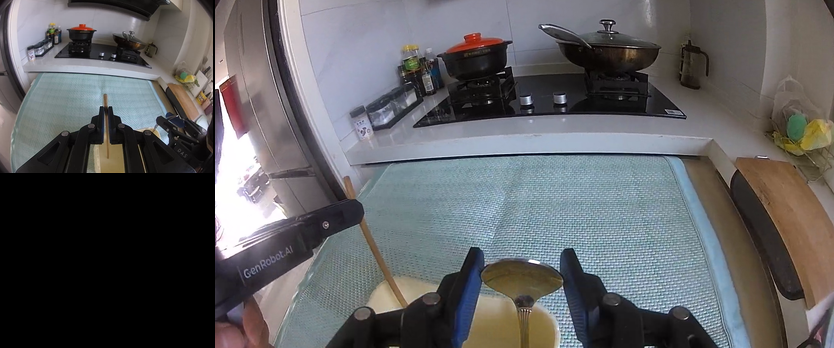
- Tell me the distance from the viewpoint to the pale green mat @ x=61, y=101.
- ~0.334 metres
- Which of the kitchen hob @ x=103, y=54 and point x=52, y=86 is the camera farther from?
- the kitchen hob @ x=103, y=54
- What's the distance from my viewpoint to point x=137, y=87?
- ~0.499 metres
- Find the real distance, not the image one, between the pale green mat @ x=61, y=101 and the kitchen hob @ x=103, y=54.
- ~0.413 metres
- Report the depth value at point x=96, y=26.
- ~0.768 metres
